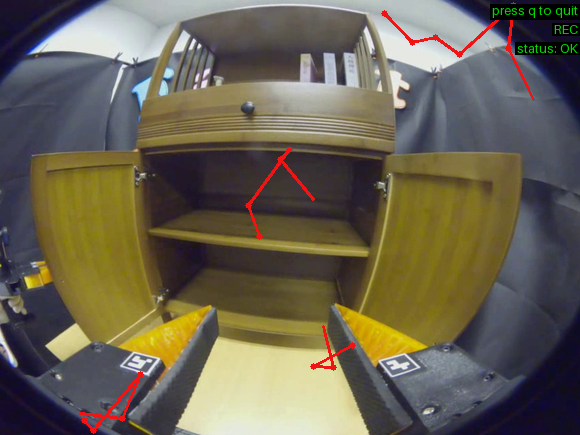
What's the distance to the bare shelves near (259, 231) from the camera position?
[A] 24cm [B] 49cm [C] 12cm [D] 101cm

B

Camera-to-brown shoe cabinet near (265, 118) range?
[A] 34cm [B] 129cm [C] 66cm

A

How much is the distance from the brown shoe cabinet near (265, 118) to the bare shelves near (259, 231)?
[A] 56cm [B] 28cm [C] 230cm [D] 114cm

B

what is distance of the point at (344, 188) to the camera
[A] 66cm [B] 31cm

A

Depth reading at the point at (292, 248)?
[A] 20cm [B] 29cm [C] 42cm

C

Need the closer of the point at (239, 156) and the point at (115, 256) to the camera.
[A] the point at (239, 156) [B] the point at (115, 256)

B

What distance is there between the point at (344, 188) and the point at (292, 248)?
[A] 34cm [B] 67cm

A

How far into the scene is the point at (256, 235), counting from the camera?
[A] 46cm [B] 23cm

A

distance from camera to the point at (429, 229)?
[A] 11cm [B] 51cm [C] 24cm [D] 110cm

C

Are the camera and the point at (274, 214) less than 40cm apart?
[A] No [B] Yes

A

